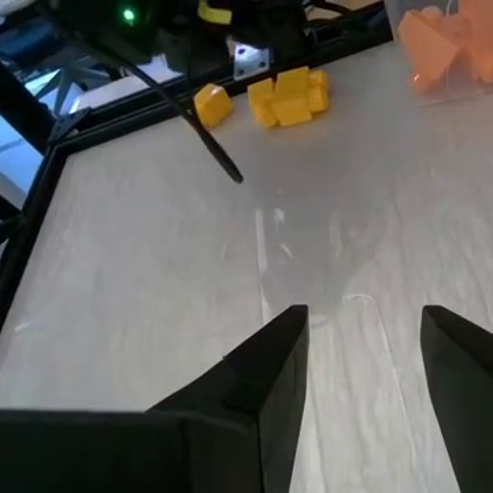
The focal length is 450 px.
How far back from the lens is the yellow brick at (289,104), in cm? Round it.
49 centimeters
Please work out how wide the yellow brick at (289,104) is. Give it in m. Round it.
0.04 meters
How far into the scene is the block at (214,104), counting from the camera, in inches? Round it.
22 inches
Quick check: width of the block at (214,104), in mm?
45 millimeters
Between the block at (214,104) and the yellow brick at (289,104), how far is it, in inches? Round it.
5 inches
